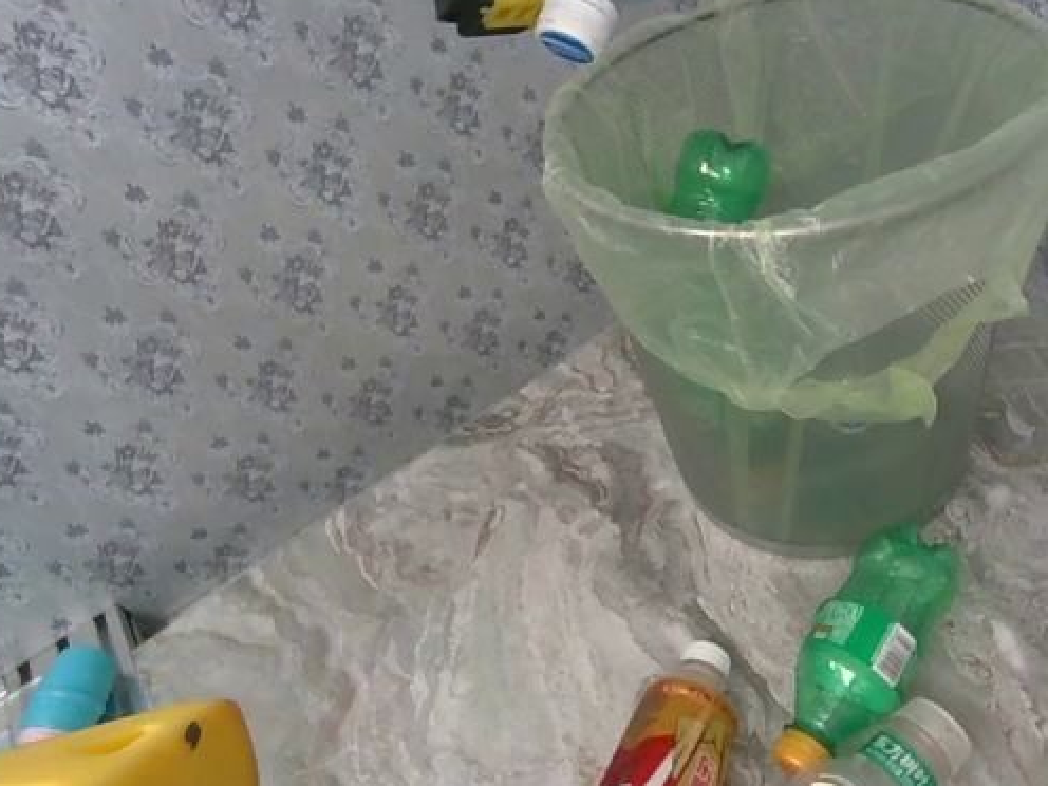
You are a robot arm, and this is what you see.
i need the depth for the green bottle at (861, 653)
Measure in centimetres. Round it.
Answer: 44 centimeters
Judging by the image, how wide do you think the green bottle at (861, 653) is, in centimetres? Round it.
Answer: 6 centimeters
